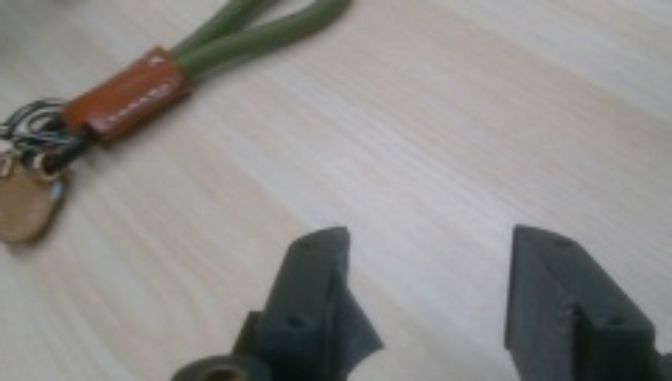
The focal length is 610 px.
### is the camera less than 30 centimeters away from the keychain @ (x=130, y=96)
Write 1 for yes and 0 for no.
1

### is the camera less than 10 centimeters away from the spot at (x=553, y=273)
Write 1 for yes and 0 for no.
1

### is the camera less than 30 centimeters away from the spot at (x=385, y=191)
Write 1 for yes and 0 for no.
1

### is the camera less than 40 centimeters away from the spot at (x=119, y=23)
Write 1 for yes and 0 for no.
1

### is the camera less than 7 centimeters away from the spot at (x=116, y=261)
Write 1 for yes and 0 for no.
0

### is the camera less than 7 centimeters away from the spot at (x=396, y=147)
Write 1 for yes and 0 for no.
0

